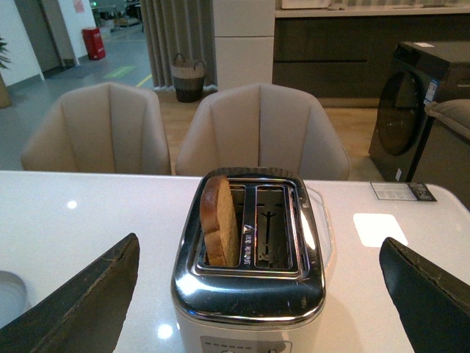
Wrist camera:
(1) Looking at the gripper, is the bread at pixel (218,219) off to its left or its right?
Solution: Left, as far as I can tell.
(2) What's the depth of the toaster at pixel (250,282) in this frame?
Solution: I'd estimate 27.8 cm.
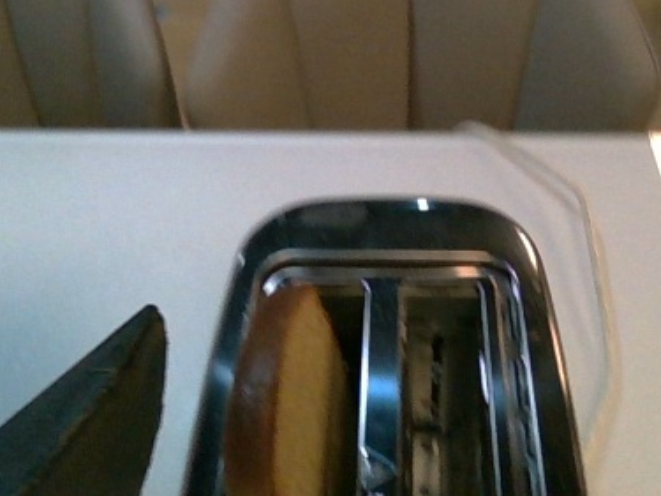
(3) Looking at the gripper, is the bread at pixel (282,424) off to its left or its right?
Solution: Left, as far as I can tell.
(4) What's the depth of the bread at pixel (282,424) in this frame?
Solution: I'd estimate 25.1 cm.
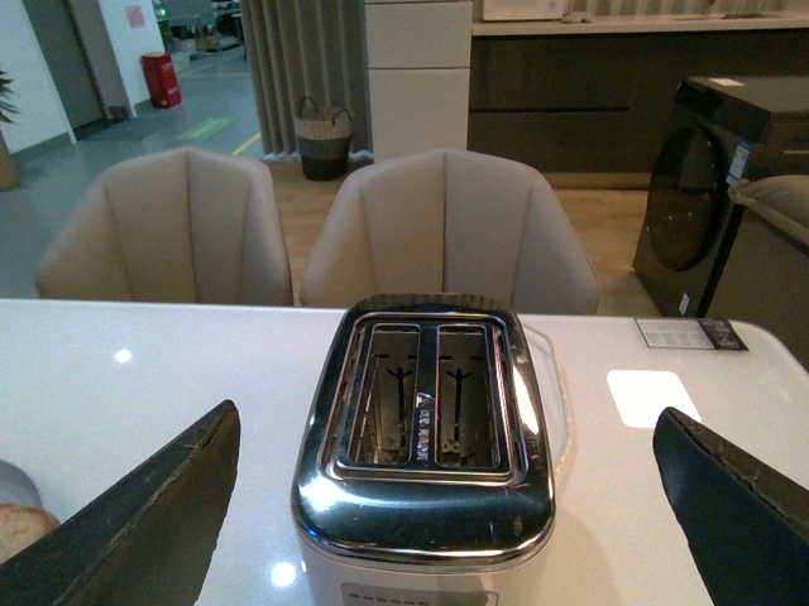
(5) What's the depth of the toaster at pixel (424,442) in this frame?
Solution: I'd estimate 31.2 cm.
